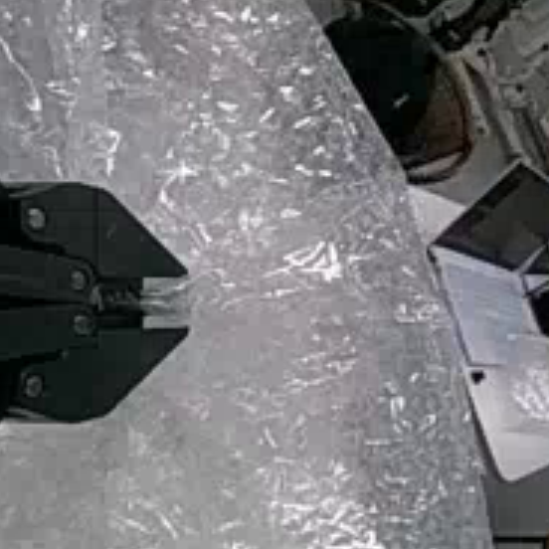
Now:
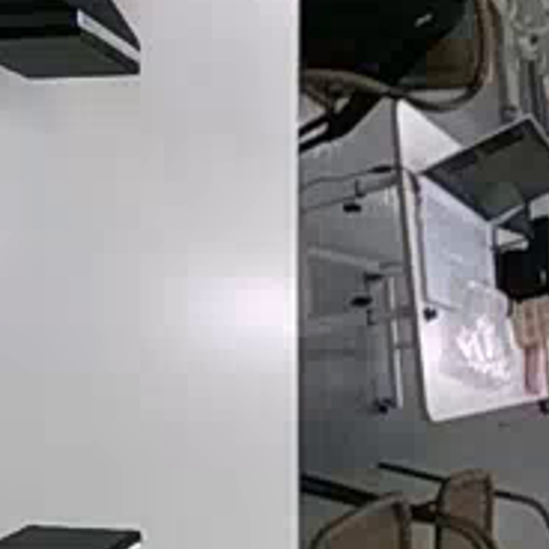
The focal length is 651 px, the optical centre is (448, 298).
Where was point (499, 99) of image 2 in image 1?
[503, 151]
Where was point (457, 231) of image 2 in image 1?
[486, 288]
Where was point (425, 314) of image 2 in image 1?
[473, 378]
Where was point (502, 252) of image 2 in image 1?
[536, 296]
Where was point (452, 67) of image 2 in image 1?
[440, 136]
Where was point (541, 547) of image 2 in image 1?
out of view
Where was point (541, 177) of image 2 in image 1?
out of view
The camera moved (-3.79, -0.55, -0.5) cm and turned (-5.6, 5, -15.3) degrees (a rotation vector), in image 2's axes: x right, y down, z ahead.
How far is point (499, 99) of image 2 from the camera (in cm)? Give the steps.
Same point in image 1: (503, 151)
Lens distortion: small
Without the rotation = (503, 151) rotated by (5.6, -5, 15.3) degrees = (493, 97)
Disparity in x = 493 - 499 = -6 px, too small to triangulate
Depth by eye ≈ 426.3 cm
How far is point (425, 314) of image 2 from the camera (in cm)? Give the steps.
Same point in image 1: (473, 378)
Lens distortion: small
Without the rotation = (473, 378) rotated by (5.6, -5, 15.3) degrees = (403, 311)
Disparity in x = 403 - 425 = -22 px
Pixels from centre = 403 - 448 = -45 px
Depth = (focal length · move right - pixels from centre · move ahead) / disparity = (651 · (-3.79) - (-45) · (-0.5)) / (-22) = (-2467.29 - 22.5) / (-22) = -2489.79 / (-22) = 113.2 cm
